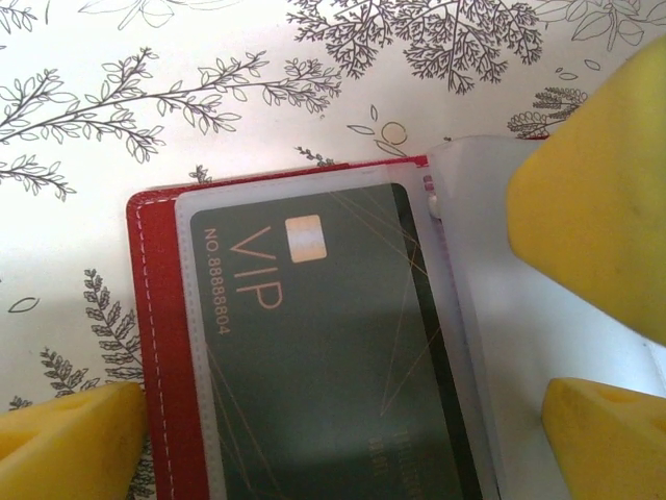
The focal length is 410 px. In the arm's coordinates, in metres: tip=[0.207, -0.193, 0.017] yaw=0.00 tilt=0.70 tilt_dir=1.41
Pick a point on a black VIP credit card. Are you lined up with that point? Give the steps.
Black VIP credit card: at (336, 400)
Where the gripper would land, going straight down: (344, 399)
Offset right in the image ≈ -0.002 m
Offset up in the image ≈ 0.000 m
Image right, in the arm's axes = (cos(yaw), sin(yaw)) = (cos(0.00), sin(0.00)) = (1.000, 0.000)
Image up, in the arm's axes = (-sin(yaw), cos(yaw)) = (0.000, 1.000)
Move = offset right × image right + offset up × image up = -0.002 × (1.000, 0.000) + 0.000 × (0.000, 1.000) = (-0.002, 0.000) m
New position = tip + move = (0.207, -0.193) + (-0.002, 0.000) = (0.205, -0.193) m
Distance to move = √((-0.002)² + 0.000²) = 0.002 m
Lined up (within 0.02 m)? 0.002 < 0.02, so yes
